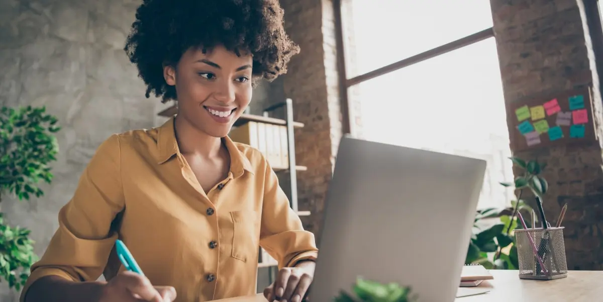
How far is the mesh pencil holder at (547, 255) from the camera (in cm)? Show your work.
Edge pixels: (517, 252), (565, 253)
Actual size ≈ 11.3 cm
Size in the image = sqrt((565 - 517)^2 + (253 - 252)^2) = 48 px
Focal length ≈ 450 px
Distance from the camera = focal length * actual size / size in the image = 450 * 11.3 / 48 = 105.9 cm
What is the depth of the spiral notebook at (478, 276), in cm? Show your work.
Edge pixels: (460, 278), (492, 276)
Actual size ≈ 7.1 cm
Size in the image = sqrt((492 - 460)^2 + (278 - 276)^2) = 32 px
Distance from the camera = focal length * actual size / size in the image = 450 * 7.1 / 32 = 99.8 cm
